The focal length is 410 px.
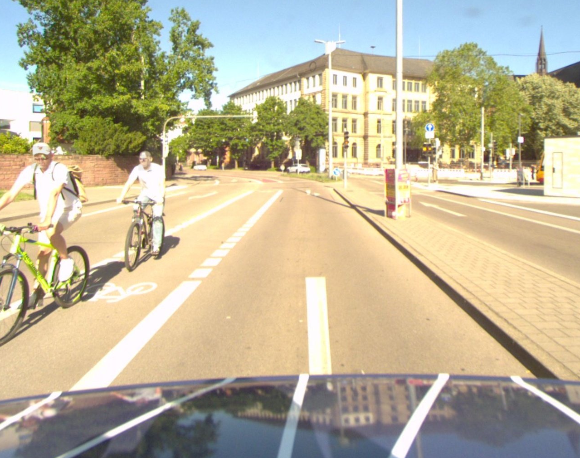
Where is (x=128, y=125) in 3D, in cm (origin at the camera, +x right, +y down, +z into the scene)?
(-1252, -810, 3178)

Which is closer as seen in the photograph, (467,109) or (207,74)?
(207,74)

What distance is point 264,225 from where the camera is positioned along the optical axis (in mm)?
11716

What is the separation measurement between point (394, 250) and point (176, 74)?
31.1 metres

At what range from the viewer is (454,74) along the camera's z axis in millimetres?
61426

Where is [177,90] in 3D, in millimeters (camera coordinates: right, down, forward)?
(-9602, -11839, 34441)

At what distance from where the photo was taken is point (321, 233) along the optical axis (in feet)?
33.2

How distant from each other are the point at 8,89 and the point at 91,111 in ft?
176

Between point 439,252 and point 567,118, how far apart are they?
6603cm

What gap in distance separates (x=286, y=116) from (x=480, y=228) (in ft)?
225

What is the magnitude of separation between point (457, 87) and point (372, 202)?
54.4 metres

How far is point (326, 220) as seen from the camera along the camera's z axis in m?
12.4

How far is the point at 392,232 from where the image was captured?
9186 mm

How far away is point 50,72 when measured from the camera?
3388 cm

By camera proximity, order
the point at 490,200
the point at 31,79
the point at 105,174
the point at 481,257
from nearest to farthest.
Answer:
the point at 481,257
the point at 490,200
the point at 105,174
the point at 31,79

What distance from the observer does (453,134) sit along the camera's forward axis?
6087 cm

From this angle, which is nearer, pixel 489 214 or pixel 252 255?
pixel 252 255

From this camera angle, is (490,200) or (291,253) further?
(490,200)

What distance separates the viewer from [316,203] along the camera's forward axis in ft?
57.3

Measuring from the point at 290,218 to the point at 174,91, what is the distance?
85.7 feet

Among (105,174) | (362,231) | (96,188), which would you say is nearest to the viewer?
(362,231)

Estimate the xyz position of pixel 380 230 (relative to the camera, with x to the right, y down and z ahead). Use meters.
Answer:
(2.07, 0.01, 9.42)

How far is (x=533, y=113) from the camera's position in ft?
196
